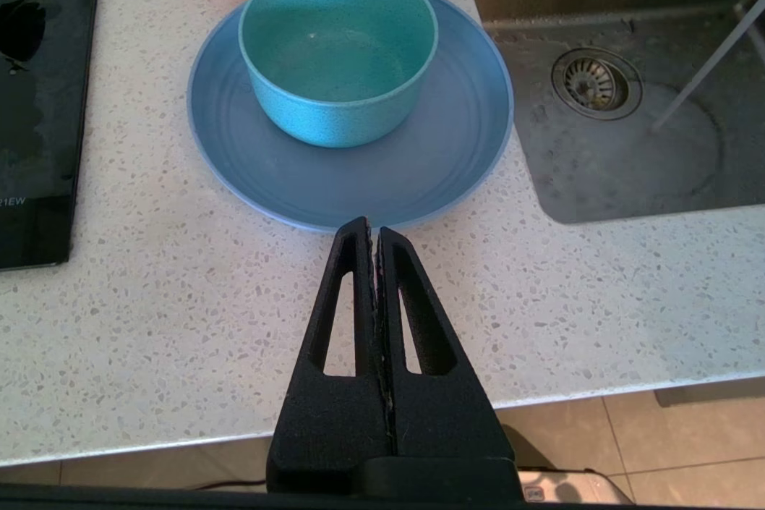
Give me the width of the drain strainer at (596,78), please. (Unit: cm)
Approx. 6.5 cm
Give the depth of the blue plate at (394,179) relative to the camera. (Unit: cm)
Approx. 29.4 cm
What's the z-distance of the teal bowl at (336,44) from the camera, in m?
Approx. 0.326 m
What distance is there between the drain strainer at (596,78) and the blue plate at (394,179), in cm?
Approx. 18.3 cm
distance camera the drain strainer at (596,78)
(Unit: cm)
Approx. 34.2 cm
